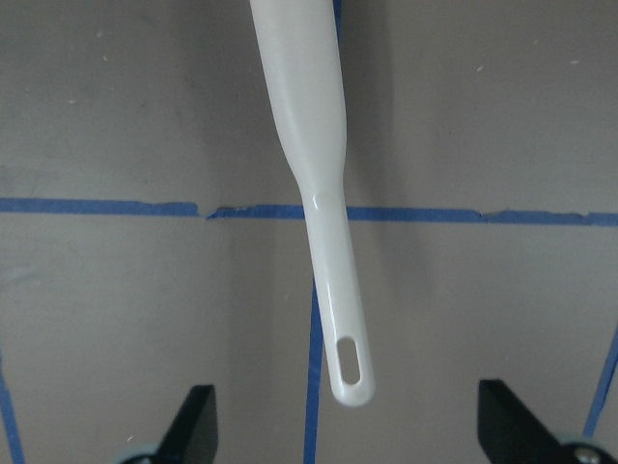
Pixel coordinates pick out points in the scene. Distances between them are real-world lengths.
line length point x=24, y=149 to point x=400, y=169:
23.5 cm.
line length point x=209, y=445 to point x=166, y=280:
19.0 cm.
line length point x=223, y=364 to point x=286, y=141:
18.7 cm.
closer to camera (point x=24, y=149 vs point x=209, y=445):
Point x=209, y=445.
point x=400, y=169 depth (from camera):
28.9 cm.
